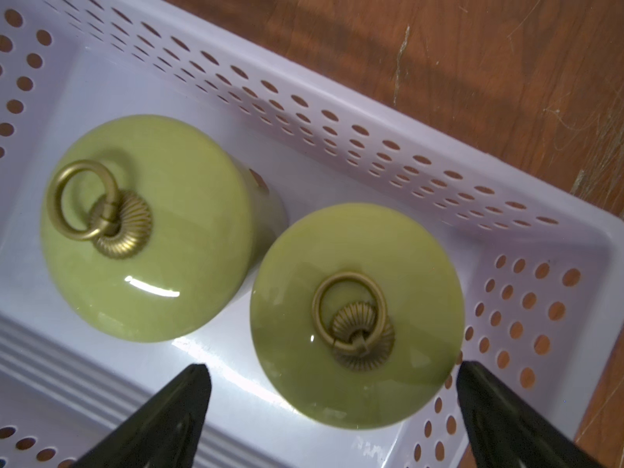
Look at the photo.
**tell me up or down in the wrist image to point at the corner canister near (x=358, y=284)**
Move the hand up.

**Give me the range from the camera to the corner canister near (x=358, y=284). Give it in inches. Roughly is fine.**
3 inches.

